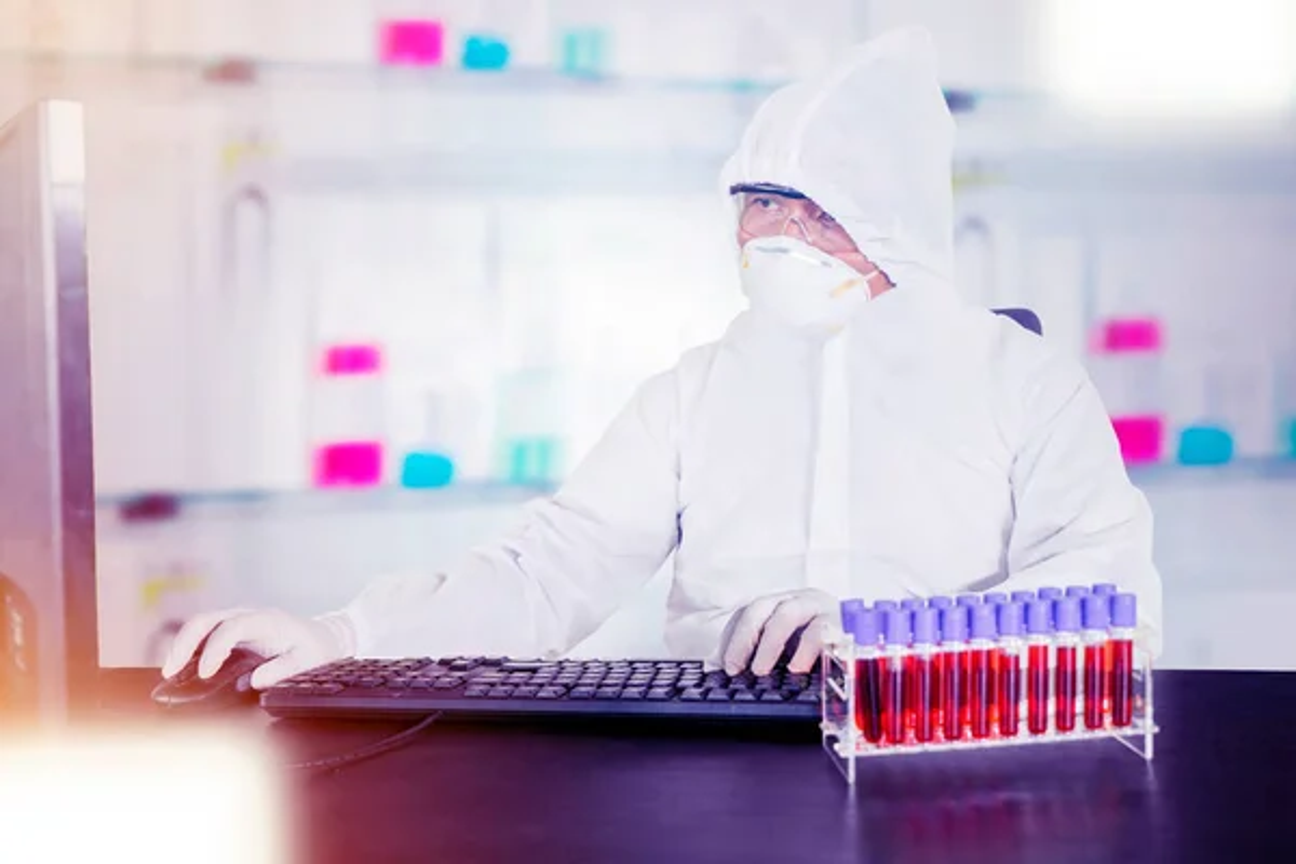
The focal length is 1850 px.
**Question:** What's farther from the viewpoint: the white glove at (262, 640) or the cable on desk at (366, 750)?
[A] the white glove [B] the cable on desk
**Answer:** A

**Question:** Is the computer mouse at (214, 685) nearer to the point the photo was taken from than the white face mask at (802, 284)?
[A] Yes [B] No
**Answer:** A

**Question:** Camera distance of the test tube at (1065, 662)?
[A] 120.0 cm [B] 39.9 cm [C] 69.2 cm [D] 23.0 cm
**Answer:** A

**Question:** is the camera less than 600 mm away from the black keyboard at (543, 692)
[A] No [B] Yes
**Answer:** A

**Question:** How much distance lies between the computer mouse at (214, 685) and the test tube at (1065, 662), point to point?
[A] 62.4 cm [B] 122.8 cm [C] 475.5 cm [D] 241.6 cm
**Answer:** A

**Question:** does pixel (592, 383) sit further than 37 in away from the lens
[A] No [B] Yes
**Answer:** B

